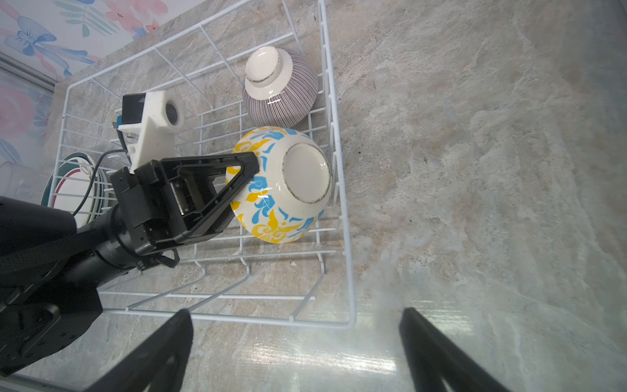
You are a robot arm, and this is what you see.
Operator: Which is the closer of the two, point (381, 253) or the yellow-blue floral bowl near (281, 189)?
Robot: the yellow-blue floral bowl near (281, 189)
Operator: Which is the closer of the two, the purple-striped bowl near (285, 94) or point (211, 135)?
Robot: the purple-striped bowl near (285, 94)
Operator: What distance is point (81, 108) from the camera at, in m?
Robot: ~0.580 m
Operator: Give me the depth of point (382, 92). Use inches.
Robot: ~11.7 in
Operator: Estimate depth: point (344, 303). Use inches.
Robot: ~10.6 in
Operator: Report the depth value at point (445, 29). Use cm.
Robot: ~28.4 cm
